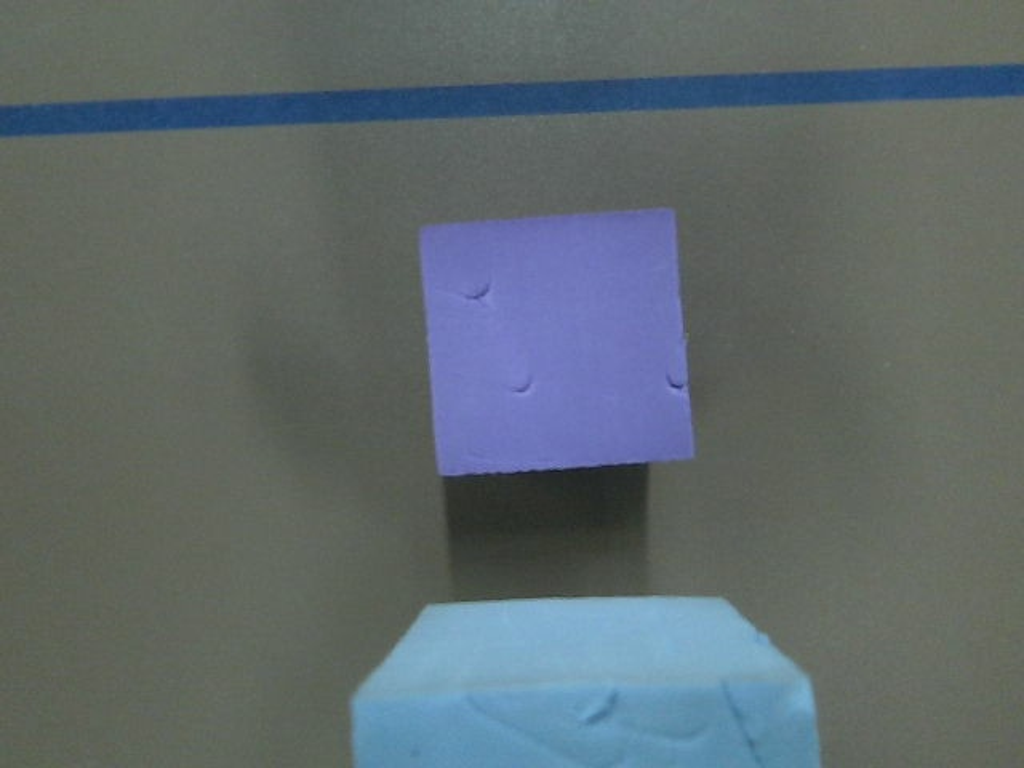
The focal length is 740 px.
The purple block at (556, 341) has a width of 2.4 inches.
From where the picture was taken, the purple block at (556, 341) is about 6.8 inches away.
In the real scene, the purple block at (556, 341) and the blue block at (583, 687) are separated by 3.2 inches, point to point.
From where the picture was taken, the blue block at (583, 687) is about 4.6 inches away.
